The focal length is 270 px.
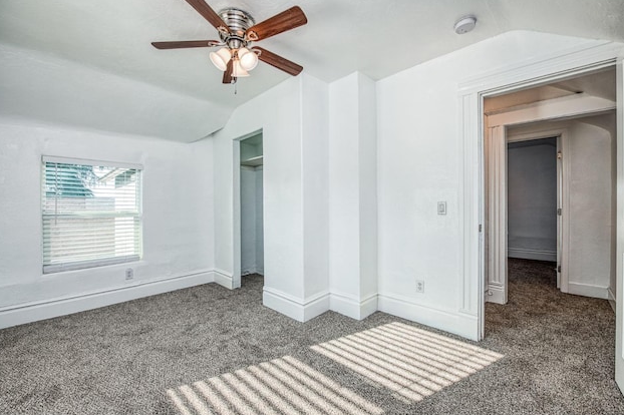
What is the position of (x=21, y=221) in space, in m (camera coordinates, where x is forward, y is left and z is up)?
(2.76, 2.95, -0.14)

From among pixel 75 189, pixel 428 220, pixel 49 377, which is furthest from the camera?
pixel 75 189

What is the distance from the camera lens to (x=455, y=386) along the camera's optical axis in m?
1.73

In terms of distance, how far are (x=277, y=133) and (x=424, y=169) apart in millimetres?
1589

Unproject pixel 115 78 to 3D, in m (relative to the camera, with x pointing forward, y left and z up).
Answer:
(2.68, 1.92, 1.26)

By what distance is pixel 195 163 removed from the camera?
4046 millimetres

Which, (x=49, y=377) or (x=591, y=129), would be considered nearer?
(x=49, y=377)

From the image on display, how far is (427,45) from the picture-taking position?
2.33 metres

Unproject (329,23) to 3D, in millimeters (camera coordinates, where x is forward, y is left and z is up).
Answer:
(2009, -127, 1341)

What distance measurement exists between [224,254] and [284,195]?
5.29 ft

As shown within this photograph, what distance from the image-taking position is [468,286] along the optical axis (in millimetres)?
2380

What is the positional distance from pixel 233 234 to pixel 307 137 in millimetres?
1828

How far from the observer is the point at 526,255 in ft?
19.6

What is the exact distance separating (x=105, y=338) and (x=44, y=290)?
1.13 meters

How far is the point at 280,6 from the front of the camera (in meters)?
1.81

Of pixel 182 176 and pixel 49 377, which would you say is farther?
pixel 182 176

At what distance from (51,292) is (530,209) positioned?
818 centimetres

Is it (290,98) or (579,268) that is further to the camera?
(579,268)

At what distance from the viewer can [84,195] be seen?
10.5 ft

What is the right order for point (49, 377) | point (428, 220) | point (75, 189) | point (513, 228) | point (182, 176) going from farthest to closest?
point (513, 228) → point (182, 176) → point (75, 189) → point (428, 220) → point (49, 377)

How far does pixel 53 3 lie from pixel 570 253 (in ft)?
18.3

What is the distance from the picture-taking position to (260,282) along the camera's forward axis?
13.4ft

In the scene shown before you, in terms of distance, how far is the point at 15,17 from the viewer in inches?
71.7
